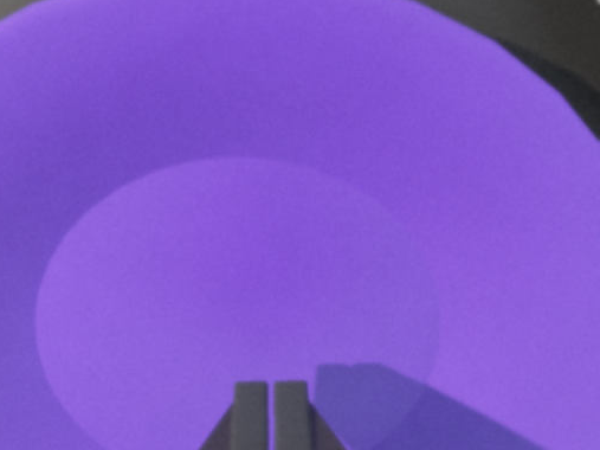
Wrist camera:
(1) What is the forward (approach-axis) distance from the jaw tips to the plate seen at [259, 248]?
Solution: ~0.7 inches
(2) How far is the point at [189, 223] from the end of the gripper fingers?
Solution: ~1.6 inches
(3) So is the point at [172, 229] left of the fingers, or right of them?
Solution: left
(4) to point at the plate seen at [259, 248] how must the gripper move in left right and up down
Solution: 0.1 inches to the left, 1.1 inches up
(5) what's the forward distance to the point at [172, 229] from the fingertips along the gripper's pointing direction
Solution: ~0.7 inches
